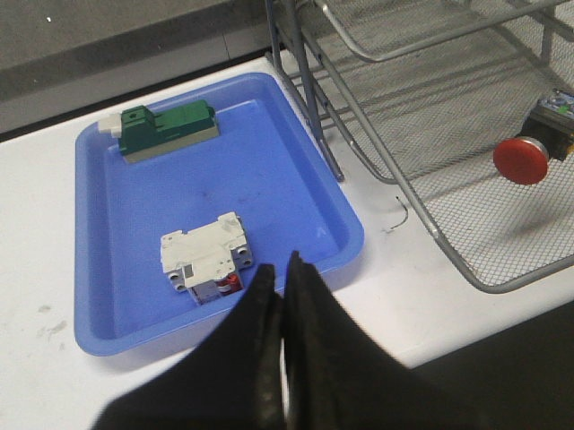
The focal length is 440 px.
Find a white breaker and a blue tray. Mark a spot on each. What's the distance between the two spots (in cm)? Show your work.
White breaker: pixel (204, 259), depth ≈ 38.2 cm
Blue tray: pixel (262, 170), depth ≈ 49.5 cm
Offset in the image plane ≈ 9.4 cm
Depth offset = 49.5 − 38.2 = 11.3 cm
Straight-line distance = √(offset in the image plane² + depth offset²) = √(9.4² + 11.3²) = 14.7 cm
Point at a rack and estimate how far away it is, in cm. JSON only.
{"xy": [439, 78], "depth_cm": 54.8}
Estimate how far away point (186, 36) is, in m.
0.601
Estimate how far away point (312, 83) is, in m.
0.464
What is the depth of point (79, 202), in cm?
46.9
